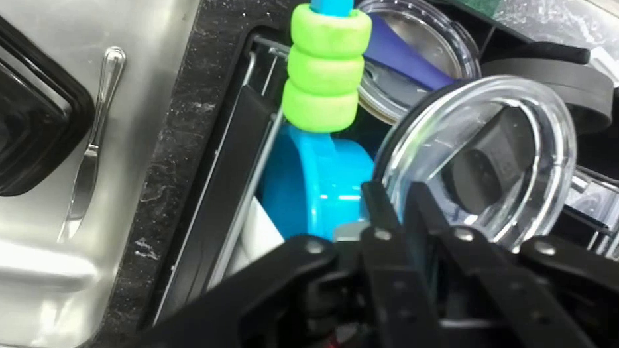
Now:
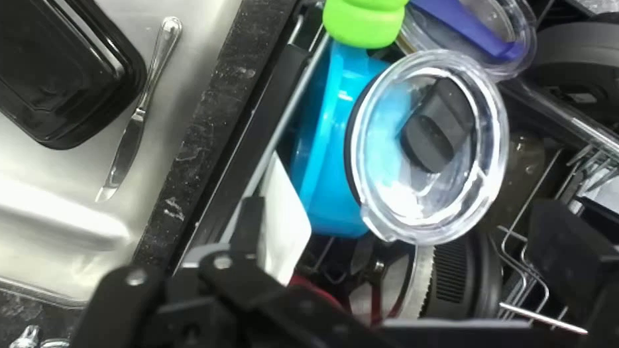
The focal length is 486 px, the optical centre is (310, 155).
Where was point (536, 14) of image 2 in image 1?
[478, 45]
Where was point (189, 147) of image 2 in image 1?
[153, 187]
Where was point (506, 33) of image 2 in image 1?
[453, 69]
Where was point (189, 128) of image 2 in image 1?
[151, 169]
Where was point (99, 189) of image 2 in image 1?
[59, 227]
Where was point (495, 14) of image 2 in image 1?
[441, 49]
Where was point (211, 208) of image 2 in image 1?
[187, 251]
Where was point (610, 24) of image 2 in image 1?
[546, 59]
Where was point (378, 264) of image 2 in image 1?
hidden
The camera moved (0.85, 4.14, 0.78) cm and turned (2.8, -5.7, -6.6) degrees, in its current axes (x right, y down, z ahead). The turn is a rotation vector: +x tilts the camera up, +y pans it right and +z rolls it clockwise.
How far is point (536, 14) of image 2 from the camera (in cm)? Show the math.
Match in image 1: (478, 45)
Lens distortion: small
Corrected for the turn = (478, 45) rotated by (-2.8, 5.7, 6.6) degrees = (543, 89)
Parallax in y = 89 - 14 = 75 px
Pixels from centre = 89 - 155 = -66 px
Depth = (focal length * move down - pixels from centre * move ahead) / parallax = (486 * 4.14 - (-66) * 0.78) / 75 = (2012.04 - (-51.48)) / 75 = 2063.52 / 75 = 27.5 cm
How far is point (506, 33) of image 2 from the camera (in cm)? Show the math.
Match in image 1: (453, 69)
Lens distortion: small
Corrected for the turn = (453, 69) rotated by (-2.8, 5.7, 6.6) degrees = (514, 111)
Parallax in y = 111 - 33 = 78 px
Pixels from centre = 111 - 155 = -44 px
Depth = (focal length * move down - pixels from centre * move ahead) / parallax = (486 * 4.14 - (-44) * 0.78) / 78 = (2012.04 - (-34.32)) / 78 = 2046.36 / 78 = 26.2 cm
